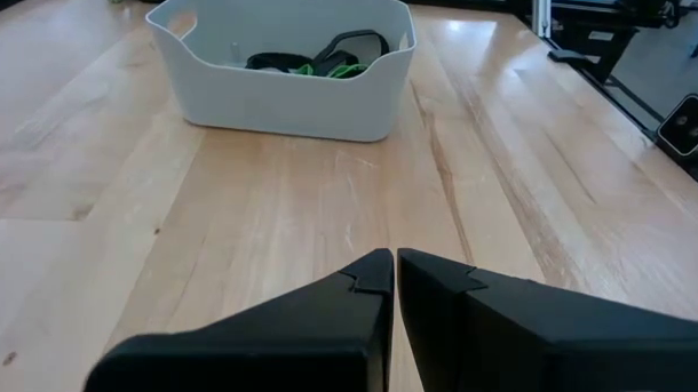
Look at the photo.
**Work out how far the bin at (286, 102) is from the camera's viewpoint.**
0.285 m

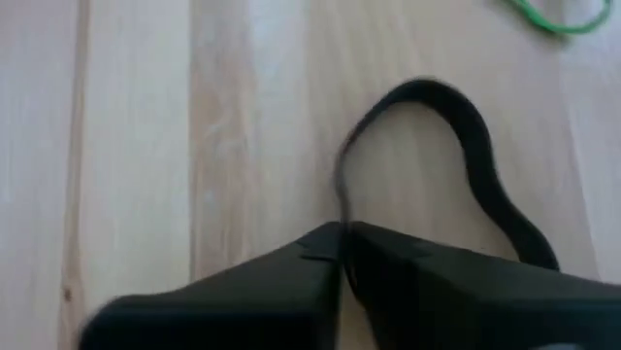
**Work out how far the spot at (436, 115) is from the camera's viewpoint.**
0.113 m

